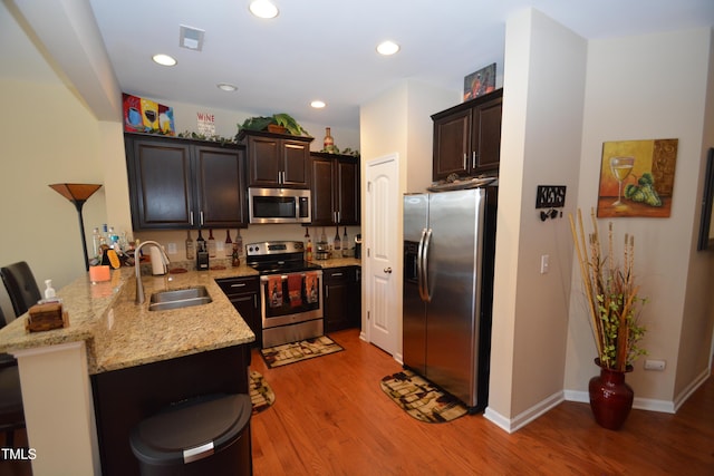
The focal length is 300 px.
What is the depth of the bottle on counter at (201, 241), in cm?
351.8
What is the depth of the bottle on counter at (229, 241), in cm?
369.5
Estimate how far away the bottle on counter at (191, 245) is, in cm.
349.0
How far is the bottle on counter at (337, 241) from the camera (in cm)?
437.9
